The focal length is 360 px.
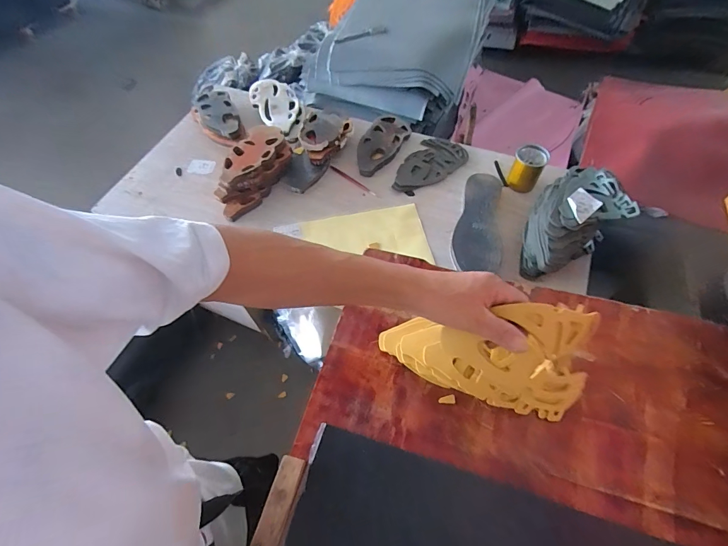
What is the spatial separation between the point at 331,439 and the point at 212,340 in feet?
3.786

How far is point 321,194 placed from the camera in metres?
0.947

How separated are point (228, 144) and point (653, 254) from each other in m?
1.518

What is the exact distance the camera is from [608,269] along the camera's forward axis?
53.65 inches

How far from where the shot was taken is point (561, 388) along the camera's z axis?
392 mm

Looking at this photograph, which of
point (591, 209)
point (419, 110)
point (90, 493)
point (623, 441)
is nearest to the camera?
point (90, 493)

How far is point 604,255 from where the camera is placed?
136.9cm

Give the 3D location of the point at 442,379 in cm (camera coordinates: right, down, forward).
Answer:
(11.2, 15.1, 51.8)

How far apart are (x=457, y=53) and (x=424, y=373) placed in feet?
4.892

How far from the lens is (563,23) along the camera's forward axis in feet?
7.129

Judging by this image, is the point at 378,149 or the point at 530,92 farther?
the point at 530,92

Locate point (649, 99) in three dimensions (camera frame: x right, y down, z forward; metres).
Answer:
(1.151, -0.701, 1.466)

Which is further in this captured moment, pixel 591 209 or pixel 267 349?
pixel 267 349

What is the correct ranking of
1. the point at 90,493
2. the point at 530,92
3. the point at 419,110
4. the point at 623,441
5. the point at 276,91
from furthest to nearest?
the point at 530,92 → the point at 419,110 → the point at 276,91 → the point at 623,441 → the point at 90,493

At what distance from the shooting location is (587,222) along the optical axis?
2.199ft

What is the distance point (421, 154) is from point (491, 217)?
286 millimetres

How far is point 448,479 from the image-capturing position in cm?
48.2

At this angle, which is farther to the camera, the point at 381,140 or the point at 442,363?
the point at 381,140

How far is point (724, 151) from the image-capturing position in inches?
52.72

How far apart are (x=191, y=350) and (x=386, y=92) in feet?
4.434

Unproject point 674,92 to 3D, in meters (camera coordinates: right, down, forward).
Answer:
(1.231, -0.717, 1.443)

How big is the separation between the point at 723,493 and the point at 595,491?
0.155m

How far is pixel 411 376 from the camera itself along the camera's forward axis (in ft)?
1.825
